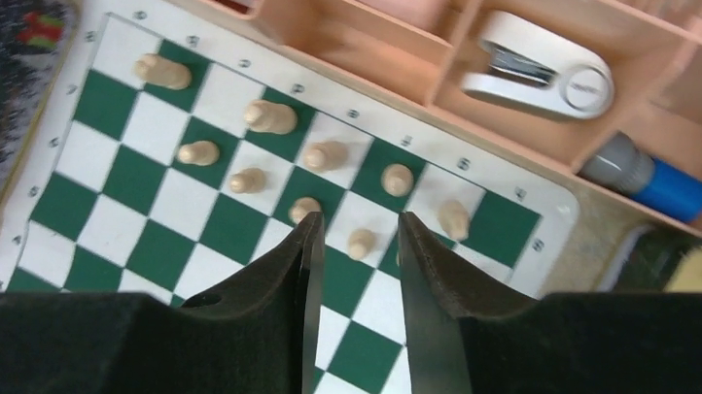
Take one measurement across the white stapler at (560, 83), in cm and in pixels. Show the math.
Actual size ≈ 5.9 cm
Endpoints: (490, 55), (611, 104)
Size in pixels = sqrt((611 - 490)^2 + (104 - 55)^2) = 131 px
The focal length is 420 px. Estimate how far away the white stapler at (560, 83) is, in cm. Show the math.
Distance = focal length * actual size / size in pixels = 420 * 5.9 / 131 = 18.9 cm
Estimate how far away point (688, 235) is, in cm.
20.6
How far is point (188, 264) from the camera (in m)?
0.27
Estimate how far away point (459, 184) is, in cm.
25.4
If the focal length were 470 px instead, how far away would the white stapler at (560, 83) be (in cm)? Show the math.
Distance = focal length * actual size / size in pixels = 470 * 5.9 / 131 = 21.2 cm
